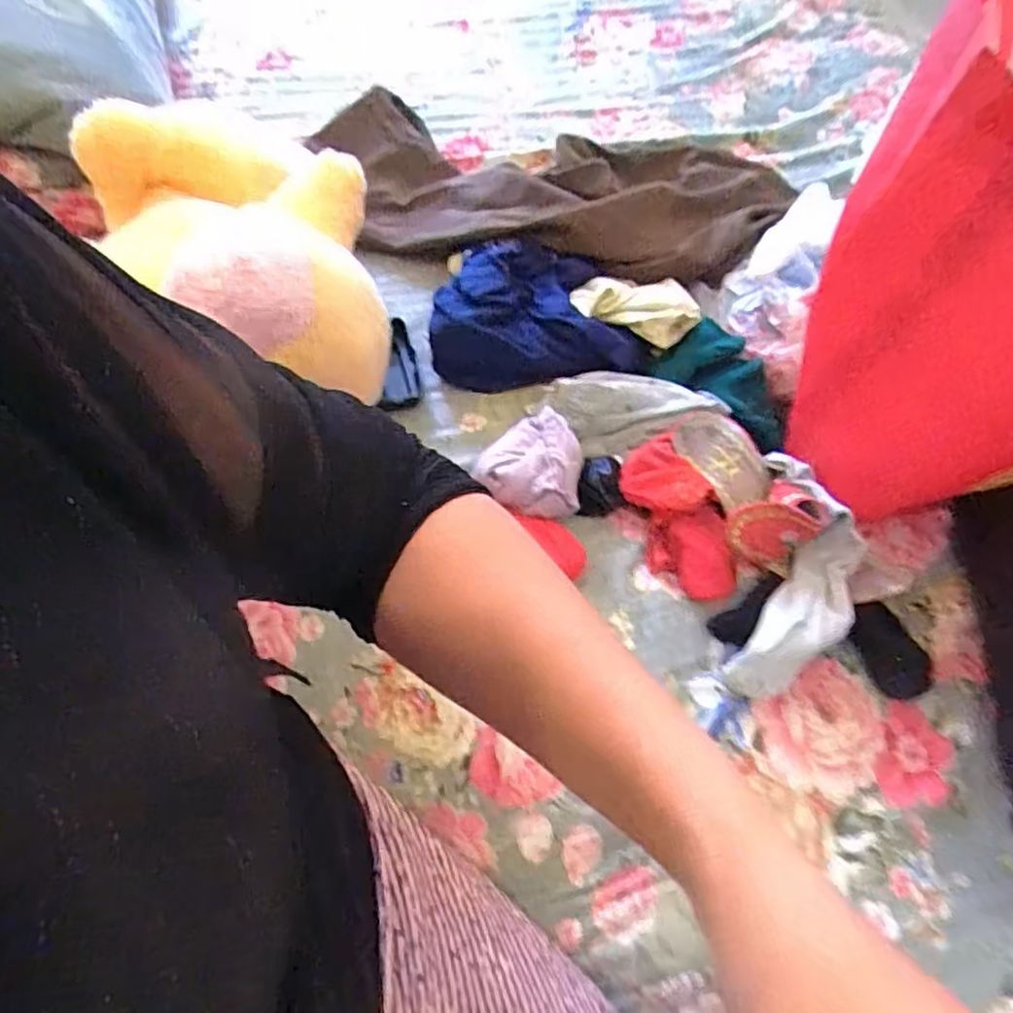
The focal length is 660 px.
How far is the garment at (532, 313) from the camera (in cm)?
64.3
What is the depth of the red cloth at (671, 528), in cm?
53.5
